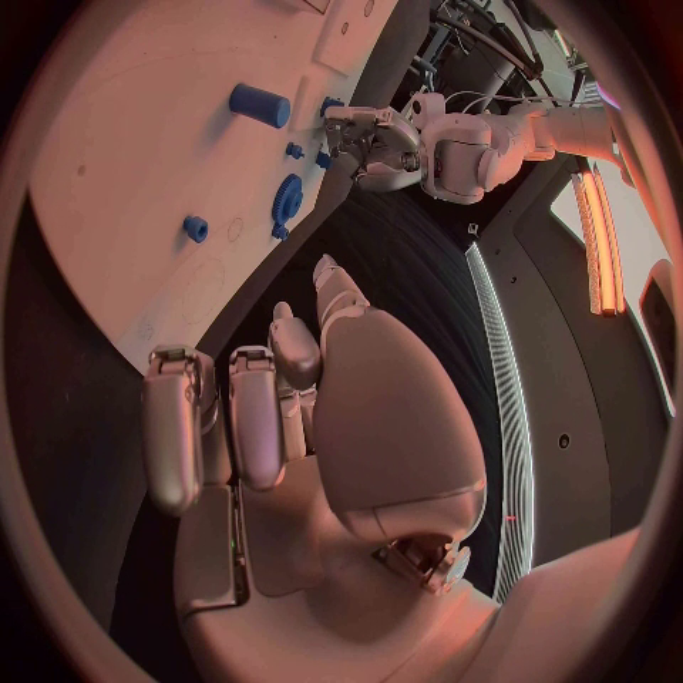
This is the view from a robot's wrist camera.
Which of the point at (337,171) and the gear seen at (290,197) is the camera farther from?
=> the point at (337,171)
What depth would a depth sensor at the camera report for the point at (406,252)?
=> 138.4 cm
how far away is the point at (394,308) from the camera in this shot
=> 102.3 cm
